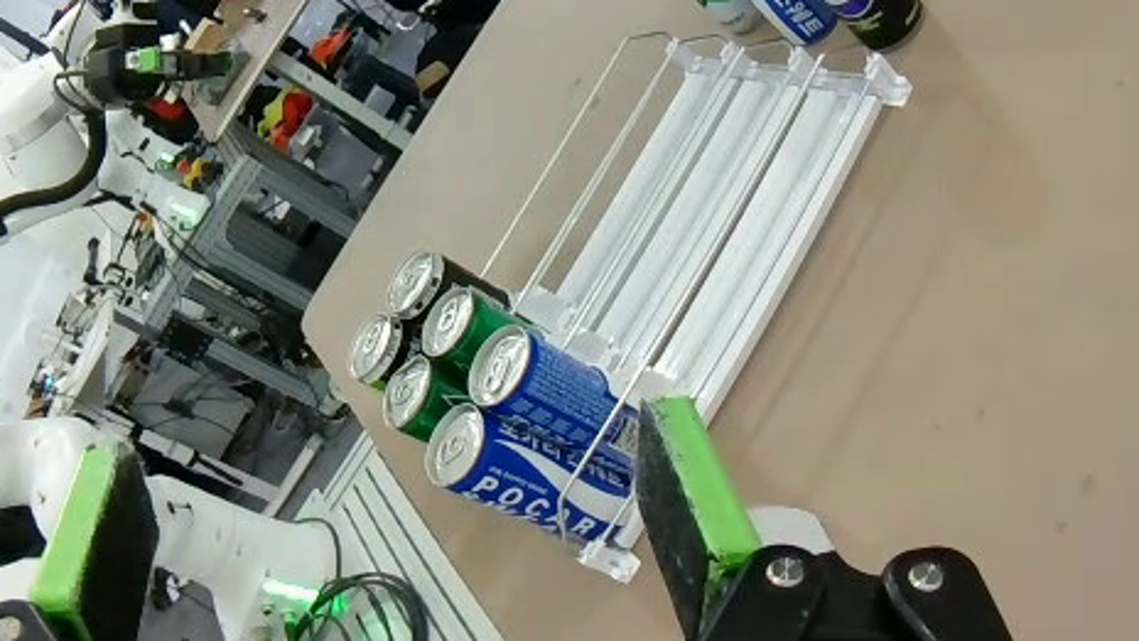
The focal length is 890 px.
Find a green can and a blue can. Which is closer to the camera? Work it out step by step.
Green can: at (418, 396), depth: about 57.0 cm
Blue can: at (494, 462), depth: about 49.8 cm
Depths: 49.8 < 57.0
Closer: blue can
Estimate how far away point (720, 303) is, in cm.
58.7
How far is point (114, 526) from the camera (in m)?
0.11
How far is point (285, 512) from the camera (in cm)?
282.7
